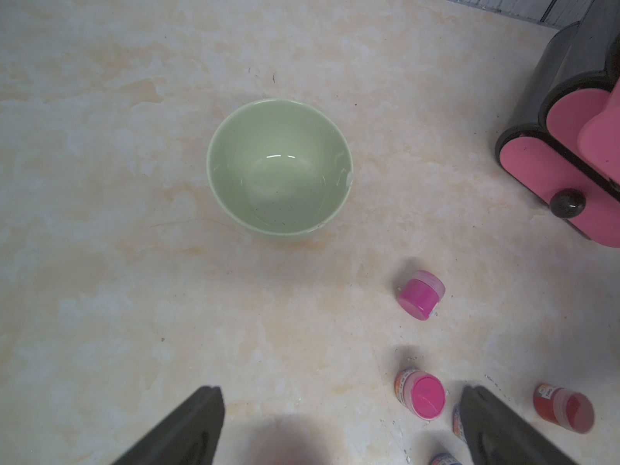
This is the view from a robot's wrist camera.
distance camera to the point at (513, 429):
6.2 cm
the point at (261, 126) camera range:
23.8 cm
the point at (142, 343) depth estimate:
22.3 cm
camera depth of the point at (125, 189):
25.6 cm
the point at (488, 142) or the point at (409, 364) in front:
the point at (409, 364)
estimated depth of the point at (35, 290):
22.8 cm
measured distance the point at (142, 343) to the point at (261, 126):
19.8 cm
